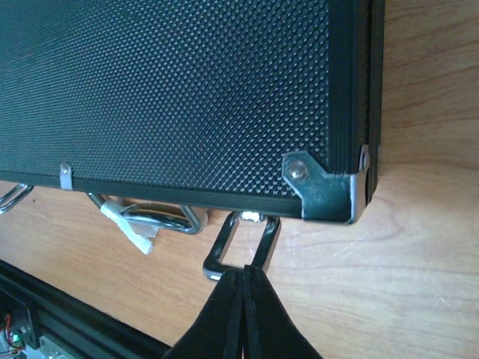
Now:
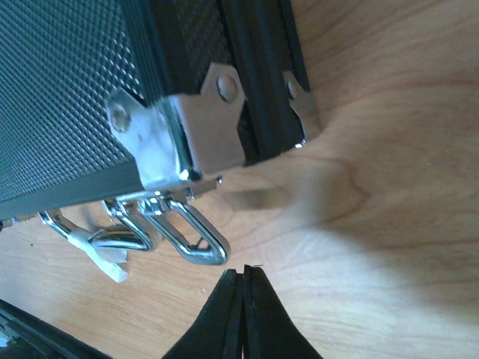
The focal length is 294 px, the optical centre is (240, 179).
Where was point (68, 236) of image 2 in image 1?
[101, 206]
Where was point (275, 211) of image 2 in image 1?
[322, 225]
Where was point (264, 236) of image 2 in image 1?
[306, 241]
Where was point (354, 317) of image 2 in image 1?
[366, 311]
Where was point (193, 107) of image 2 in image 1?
[357, 179]
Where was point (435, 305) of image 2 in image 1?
[430, 311]
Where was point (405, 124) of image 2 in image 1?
[443, 189]
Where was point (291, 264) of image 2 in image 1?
[324, 266]
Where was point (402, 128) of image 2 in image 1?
[440, 190]
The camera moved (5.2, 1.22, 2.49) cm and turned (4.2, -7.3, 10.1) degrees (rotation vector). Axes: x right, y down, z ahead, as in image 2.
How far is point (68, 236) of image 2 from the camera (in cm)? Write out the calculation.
In image 1: (101, 206)
Lens distortion: small
Without the rotation = (101, 206) rotated by (-4.2, 7.3, -10.1) degrees = (151, 246)
Parallax in x = 151 - 68 = 83 px
Pixels from centre = 151 - 240 = -89 px
Depth = (focal length * move right - pixels from centre * move ahead) / parallax = (294 * 5.2 - (-89) * 2.49) / 83 = (1528.8 - (-221.61)) / 83 = 1750.41 / 83 = 21.1 cm
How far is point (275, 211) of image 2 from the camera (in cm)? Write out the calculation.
In image 1: (322, 225)
Lens distortion: small
Without the rotation = (322, 225) rotated by (-4.2, 7.3, -10.1) degrees = (375, 230)
Parallax in x = 375 - 275 = 100 px
Pixels from centre = 375 - 240 = 135 px
Depth = (focal length * move right - pixels from centre * move ahead) / parallax = (294 * 5.2 - 135 * 2.49) / 100 = (1528.8 - 336.15) / 100 = 1192.65 / 100 = 11.9 cm
